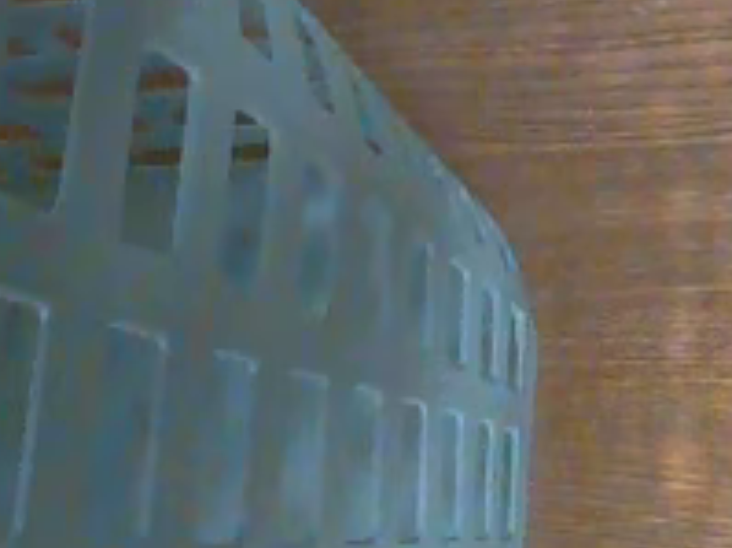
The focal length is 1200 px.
Depth estimate for the basket at (x=156, y=513), please. Reply in plain English. -> Depth: 16 cm.
The spot at (x=645, y=270) is how far from the camera? Reply in plain English. -> Roughly 35 cm from the viewpoint.
In this picture, how far from the camera is the spot at (x=446, y=465)? Reply in plain English. -> The camera is 27 cm from the spot at (x=446, y=465).
I'm trying to figure out how much farther back the spot at (x=222, y=1) is than the spot at (x=16, y=233). Any idea? Reply in plain English. -> 5 cm farther.
